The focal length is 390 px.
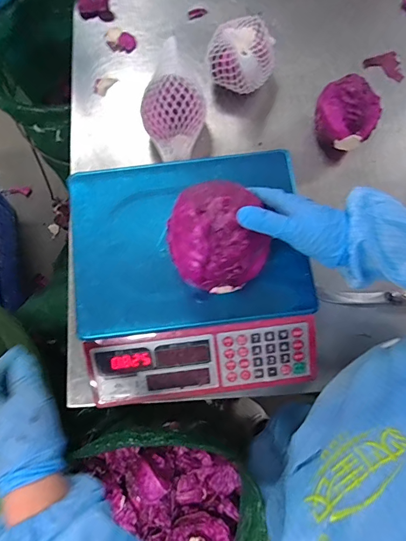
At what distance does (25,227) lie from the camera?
1449 mm

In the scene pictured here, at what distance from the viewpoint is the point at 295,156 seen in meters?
0.645

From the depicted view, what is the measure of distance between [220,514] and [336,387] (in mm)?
481

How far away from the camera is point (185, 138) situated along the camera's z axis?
1.947 ft

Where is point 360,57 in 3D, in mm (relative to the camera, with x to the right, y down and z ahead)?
(280, -381, 702)

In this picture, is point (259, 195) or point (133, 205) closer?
point (259, 195)

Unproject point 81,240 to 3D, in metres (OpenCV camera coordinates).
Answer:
(-0.155, -0.039, 0.496)

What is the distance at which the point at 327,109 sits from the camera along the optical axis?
58.5cm

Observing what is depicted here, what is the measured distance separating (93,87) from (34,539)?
0.646 metres

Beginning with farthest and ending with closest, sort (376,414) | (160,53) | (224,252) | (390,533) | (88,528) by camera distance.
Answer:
1. (160,53)
2. (224,252)
3. (88,528)
4. (376,414)
5. (390,533)

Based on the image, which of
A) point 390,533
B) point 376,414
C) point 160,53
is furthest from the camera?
point 160,53

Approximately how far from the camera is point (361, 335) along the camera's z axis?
583 mm

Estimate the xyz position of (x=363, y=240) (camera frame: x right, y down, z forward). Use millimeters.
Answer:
(150, -29, 371)

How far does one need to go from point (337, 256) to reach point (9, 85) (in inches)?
33.44

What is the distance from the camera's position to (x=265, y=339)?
0.513 m

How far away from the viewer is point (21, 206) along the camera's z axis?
1429 millimetres

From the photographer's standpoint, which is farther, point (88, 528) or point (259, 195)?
point (259, 195)

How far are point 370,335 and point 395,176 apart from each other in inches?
10.46

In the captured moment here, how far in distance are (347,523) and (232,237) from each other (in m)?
0.250

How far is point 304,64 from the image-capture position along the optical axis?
2.260 ft

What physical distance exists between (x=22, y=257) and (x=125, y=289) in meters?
1.008

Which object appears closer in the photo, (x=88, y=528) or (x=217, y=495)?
(x=88, y=528)

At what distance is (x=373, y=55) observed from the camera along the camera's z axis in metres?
0.699
